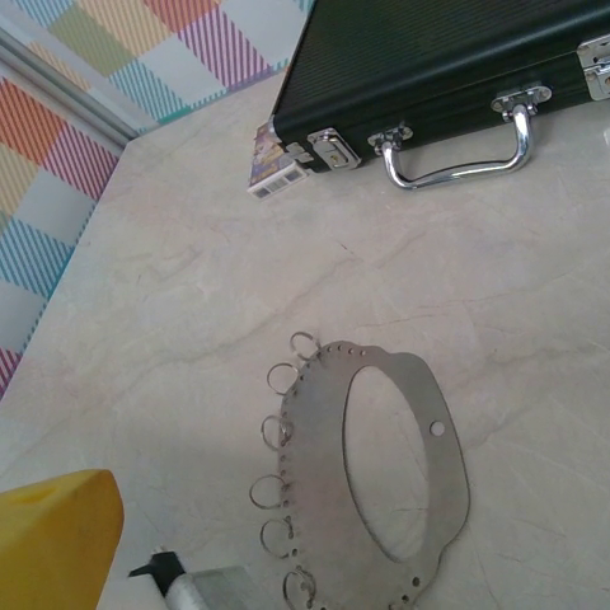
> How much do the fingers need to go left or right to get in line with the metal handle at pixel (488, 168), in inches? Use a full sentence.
Compared with the fingertips, the metal handle at pixel (488, 168) sits off to the side by 3 in to the right.
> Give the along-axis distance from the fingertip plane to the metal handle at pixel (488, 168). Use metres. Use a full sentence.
The along-axis distance from the fingertips to the metal handle at pixel (488, 168) works out to 0.26 m.
